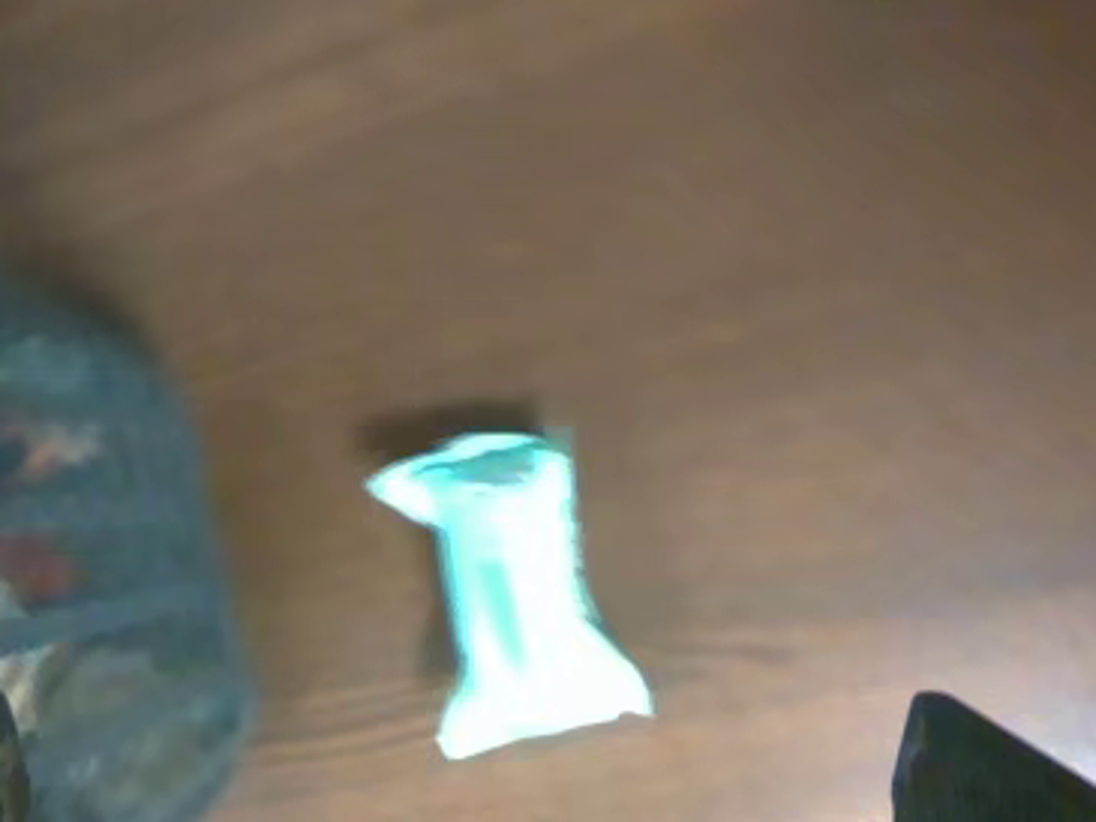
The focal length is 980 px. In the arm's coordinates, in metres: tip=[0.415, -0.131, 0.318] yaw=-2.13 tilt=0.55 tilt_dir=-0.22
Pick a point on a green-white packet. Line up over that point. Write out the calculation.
Green-white packet: pixel (551, 679)
Going straight down, the gripper lands at: (620, 537)
Gap right in the image ≈ -0.026 m
Gap up in the image ≈ -0.054 m
Image right, in the arm's axes = (cos(yaw), sin(yaw)) = (cos(-2.13), sin(-2.13)) = (-0.531, -0.848)
Image up, in the arm's axes = (-sin(yaw), cos(yaw)) = (0.848, -0.531)
Move = gap right × image right + gap up × image up = -0.026 × (-0.531, -0.848) + (-0.054) × (0.848, -0.531) = (-0.032, 0.051) m
New position = tip + move = (0.415, -0.131) + (-0.032, 0.051) = (0.383, -0.080) m
Distance to move = √((-0.032)² + 0.051²) = 0.060 m
Lined up to begin with (within 0.02 m)? 0.060 ≥ 0.02, so no
